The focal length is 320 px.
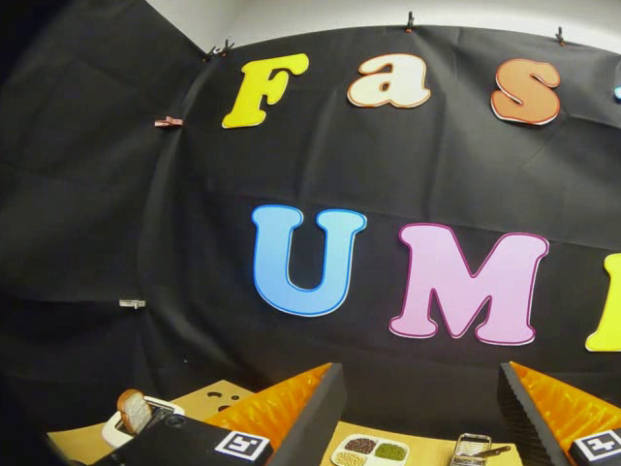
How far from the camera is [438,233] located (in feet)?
2.15

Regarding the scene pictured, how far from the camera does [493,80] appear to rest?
24.68 inches

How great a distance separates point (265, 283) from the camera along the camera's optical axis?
2.818 feet

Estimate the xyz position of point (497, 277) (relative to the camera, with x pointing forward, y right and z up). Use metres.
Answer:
(0.590, 0.396, -0.112)

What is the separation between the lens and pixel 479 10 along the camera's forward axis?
2.254 feet

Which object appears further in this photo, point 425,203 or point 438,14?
point 438,14

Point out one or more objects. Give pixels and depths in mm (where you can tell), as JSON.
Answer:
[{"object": "small wire basket", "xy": [470, 458]}, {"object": "white toaster", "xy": [114, 432]}, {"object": "white divided dish", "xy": [370, 455], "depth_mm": 522}]

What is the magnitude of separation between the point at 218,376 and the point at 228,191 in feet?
2.25

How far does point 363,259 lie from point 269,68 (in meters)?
0.81

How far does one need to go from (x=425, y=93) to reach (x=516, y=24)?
1.500 feet

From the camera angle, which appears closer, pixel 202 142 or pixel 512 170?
pixel 512 170

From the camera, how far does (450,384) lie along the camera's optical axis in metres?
0.62

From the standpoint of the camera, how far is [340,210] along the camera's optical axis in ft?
2.53

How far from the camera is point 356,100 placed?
797mm

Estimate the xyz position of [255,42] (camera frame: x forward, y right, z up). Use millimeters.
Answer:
(1085, -321, 878)

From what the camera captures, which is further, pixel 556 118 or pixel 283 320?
pixel 283 320

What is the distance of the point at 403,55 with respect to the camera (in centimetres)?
75.0

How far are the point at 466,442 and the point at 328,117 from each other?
3.149 feet
